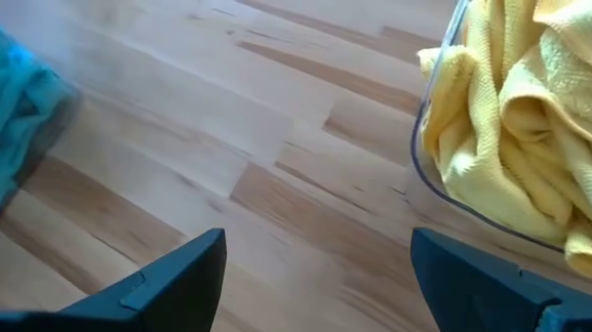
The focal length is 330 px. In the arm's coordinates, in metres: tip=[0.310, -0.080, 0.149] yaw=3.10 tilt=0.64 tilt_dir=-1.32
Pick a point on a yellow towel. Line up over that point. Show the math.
Yellow towel: at (518, 127)
Where the gripper would land: (347, 257)
Gap right in the image: about 0.100 m
Gap up in the image: about 0.067 m
Image right, in the arm's axes = (cos(yaw), sin(yaw)) = (cos(3.10), sin(3.10)) = (-0.999, 0.042)
Image up, in the arm's axes = (-sin(yaw), cos(yaw)) = (-0.042, -0.999)
Move = gap right * image right + gap up * image up = 0.100 * (-0.999, 0.042) + 0.067 * (-0.042, -0.999) = (-0.103, -0.063) m
Target = tip + move = (0.310, -0.080) + (-0.103, -0.063) = (0.207, -0.143) m
Length of the move = sqrt((-0.103)^2 + (-0.063)^2) = 0.121 m
Lined up already (within 0.02 m)? 0.121 >= 0.02, so no
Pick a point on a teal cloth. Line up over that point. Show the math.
Teal cloth: at (12, 92)
Where the gripper would land: (347, 257)
Gap right in the image: about -0.272 m
Gap up in the image: about 0.137 m
Image right, in the arm's axes = (cos(yaw), sin(yaw)) = (cos(3.10), sin(3.10)) = (-0.999, 0.042)
Image up, in the arm's axes = (-sin(yaw), cos(yaw)) = (-0.042, -0.999)
Move = gap right * image right + gap up * image up = -0.272 * (-0.999, 0.042) + 0.137 * (-0.042, -0.999) = (0.266, -0.148) m
Target = tip + move = (0.310, -0.080) + (0.266, -0.148) = (0.576, -0.228) m
Length of the move = sqrt(0.266^2 + (-0.148)^2) = 0.304 m
Lined up already (within 0.02 m)? 0.304 >= 0.02, so no
